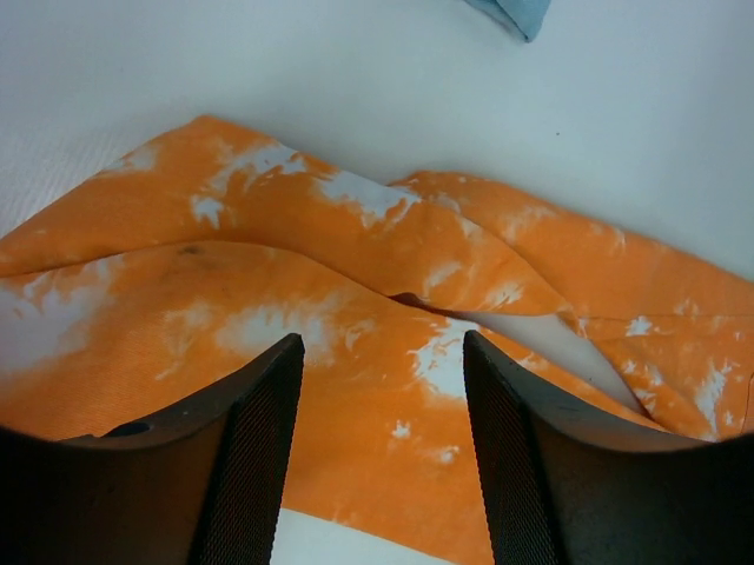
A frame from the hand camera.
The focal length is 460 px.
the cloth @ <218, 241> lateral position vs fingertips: Left by 3 in
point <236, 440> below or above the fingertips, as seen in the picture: Below
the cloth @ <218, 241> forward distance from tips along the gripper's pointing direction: 3 in
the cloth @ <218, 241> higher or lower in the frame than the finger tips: Higher
